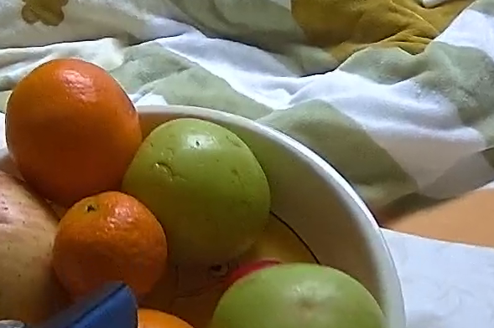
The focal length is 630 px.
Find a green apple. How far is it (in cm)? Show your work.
Pixel: (195, 193)
Edge pixels: (156, 127), (246, 253)
Size in pixels = √((246 − 156)² + (253 − 127)²) = 155 px
Real size ≈ 5.6 cm
Distance = focal length × real size ÷ size in pixels = 630 × 5.6 ÷ 155 = 22.8 cm
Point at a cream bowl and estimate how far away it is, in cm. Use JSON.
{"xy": [379, 263], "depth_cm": 20.1}
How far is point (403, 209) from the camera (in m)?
0.46
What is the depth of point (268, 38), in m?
0.62
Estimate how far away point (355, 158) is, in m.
0.45
